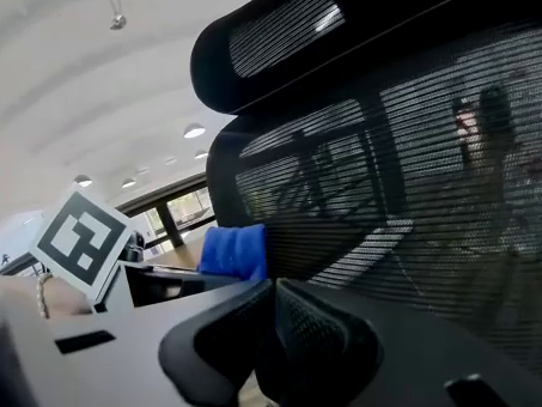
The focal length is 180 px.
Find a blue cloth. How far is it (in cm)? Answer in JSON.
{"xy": [235, 251], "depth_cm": 18.7}
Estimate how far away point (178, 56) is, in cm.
283.7
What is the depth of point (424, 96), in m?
0.094
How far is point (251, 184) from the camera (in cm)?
21.7
